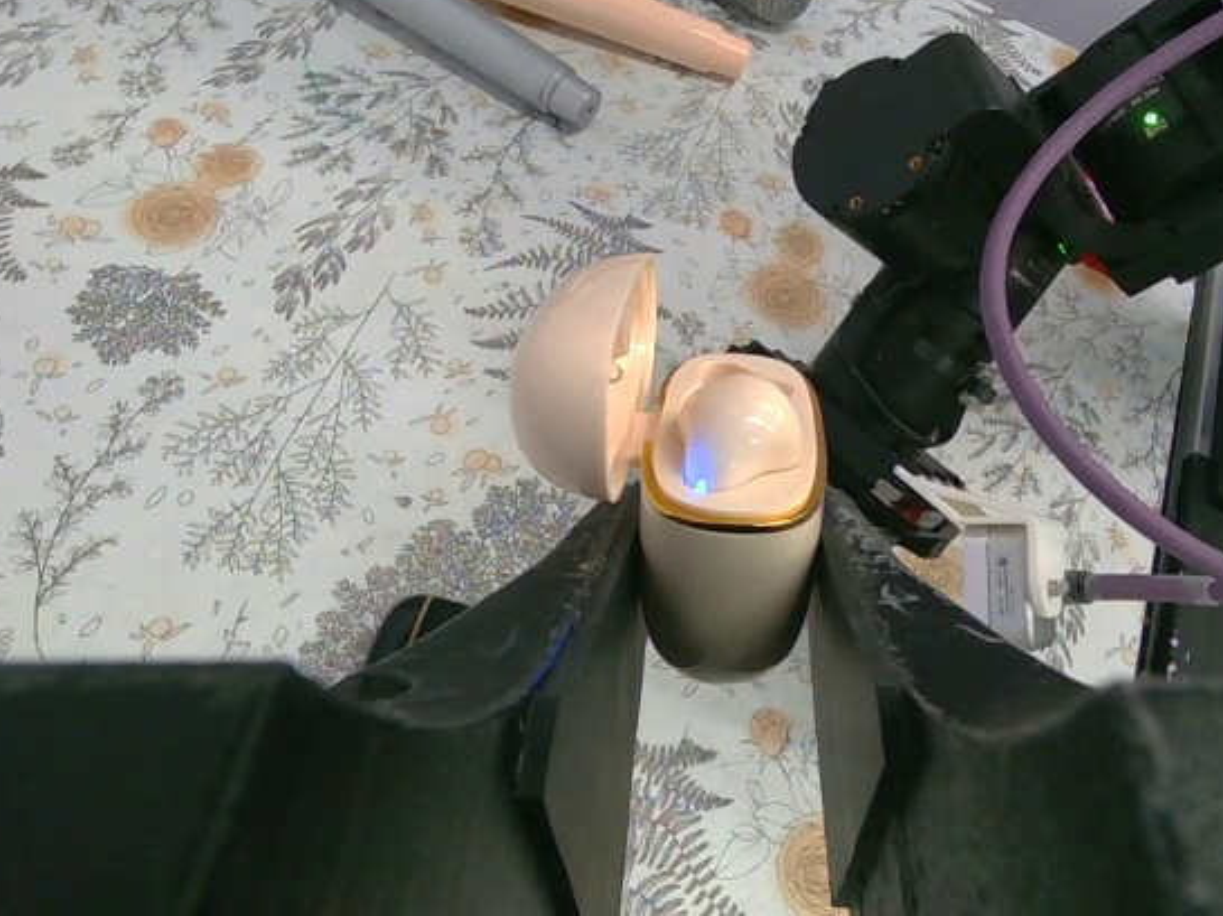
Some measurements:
the depth at the lid?
=> 11.5cm.
To grasp the lid, what opening width is needed?
=> 1.7cm
In this picture, how far from the camera is the cream charging case?
=> About 10.9cm.
Can you estimate how wide the earbud located at (738,422) actually is?
=> I'd estimate 1.4cm.
